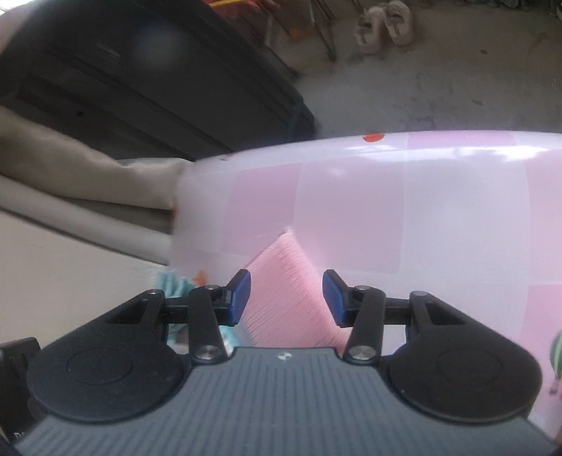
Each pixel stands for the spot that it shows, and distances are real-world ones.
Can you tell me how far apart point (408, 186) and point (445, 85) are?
26.37 inches

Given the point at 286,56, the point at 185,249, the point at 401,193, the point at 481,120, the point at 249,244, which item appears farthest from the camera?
the point at 286,56

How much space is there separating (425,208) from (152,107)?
0.408 m

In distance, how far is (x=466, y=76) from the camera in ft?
1.801

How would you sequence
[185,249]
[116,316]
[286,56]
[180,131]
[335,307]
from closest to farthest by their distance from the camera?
[116,316], [335,307], [185,249], [180,131], [286,56]

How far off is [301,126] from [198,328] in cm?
71.2

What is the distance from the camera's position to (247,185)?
0.276 m

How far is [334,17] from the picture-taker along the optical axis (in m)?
0.884

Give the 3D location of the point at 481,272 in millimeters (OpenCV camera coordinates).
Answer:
(122, 32, 128)

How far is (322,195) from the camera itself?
8.53 inches

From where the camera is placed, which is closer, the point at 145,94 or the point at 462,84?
the point at 145,94

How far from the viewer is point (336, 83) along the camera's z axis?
0.805m

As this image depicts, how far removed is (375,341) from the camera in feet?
0.203

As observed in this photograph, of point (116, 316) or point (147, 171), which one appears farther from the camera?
point (147, 171)

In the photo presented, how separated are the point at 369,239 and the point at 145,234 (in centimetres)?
30.6

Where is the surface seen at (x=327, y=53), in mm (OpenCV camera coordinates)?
(157, -646, 858)

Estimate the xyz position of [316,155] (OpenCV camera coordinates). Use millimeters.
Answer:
(27, -59, 234)

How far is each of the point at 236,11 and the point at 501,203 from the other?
1.297 metres

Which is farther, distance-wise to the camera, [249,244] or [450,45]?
[450,45]

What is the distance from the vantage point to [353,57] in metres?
0.795

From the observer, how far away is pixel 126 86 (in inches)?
12.22

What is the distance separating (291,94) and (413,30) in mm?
568

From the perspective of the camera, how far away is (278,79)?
1.964 feet
